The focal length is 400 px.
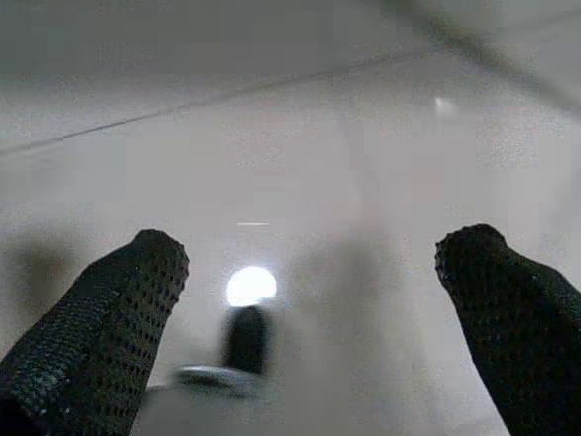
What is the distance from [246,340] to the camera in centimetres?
54.8

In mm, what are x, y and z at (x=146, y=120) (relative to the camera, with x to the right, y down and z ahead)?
(-235, -159, 643)

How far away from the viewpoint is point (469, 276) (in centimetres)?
8.8

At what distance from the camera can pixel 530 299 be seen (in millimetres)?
70

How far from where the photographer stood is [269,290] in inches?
22.36

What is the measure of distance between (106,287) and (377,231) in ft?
1.745

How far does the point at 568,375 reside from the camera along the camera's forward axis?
0.201 ft

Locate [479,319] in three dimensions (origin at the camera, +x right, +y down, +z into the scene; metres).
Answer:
(0.039, 0.021, 0.084)

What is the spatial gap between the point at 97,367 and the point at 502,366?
2.81 inches

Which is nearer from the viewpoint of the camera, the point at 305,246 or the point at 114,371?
the point at 114,371

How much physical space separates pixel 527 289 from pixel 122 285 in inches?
2.83

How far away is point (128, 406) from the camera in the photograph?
7.0 cm

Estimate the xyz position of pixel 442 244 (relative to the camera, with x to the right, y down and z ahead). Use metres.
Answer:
(0.039, 0.007, 0.103)

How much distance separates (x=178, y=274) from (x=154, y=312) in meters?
0.014

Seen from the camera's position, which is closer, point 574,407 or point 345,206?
point 574,407

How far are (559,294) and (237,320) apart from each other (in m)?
0.525

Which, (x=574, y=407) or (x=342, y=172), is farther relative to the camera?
(x=342, y=172)

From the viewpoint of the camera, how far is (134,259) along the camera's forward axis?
3.10 inches

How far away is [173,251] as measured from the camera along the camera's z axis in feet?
0.305

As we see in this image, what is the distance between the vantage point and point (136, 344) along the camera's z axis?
2.89 inches

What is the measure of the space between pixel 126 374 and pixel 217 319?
51.3 centimetres
